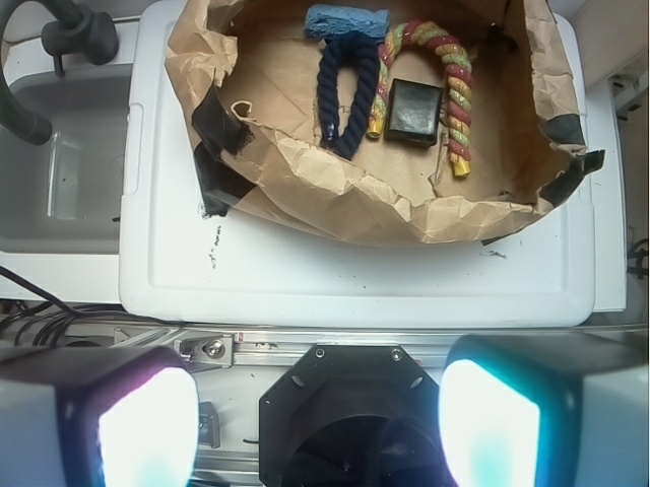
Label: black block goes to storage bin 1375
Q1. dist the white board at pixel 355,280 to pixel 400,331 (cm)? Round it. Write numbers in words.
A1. six centimetres

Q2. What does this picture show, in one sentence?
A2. A robot gripper's view of an open brown paper bag holding a dark rope loop, a multicoloured twisted rope, a black block and a light blue item, on a white surface beside a grey sink.

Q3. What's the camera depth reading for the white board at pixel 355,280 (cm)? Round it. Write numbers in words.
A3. twenty-nine centimetres

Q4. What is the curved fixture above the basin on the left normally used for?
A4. It is a tap, normally used to run water into the sink.

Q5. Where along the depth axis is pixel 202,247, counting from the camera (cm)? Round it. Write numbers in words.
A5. twenty-nine centimetres

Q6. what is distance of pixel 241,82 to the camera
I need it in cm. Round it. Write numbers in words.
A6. twenty-nine centimetres

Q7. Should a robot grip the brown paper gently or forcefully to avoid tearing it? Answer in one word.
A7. Gently

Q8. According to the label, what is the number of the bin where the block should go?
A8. The block should go to bin 1375.

